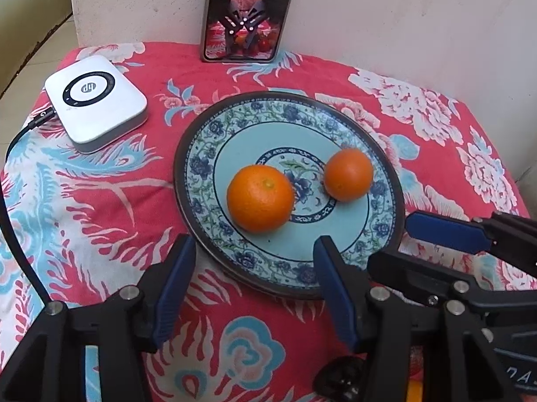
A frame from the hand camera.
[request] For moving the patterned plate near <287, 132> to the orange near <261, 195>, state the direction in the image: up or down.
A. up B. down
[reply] B
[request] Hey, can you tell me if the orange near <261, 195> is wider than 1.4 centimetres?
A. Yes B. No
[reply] A
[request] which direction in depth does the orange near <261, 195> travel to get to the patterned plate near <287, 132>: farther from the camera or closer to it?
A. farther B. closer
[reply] A
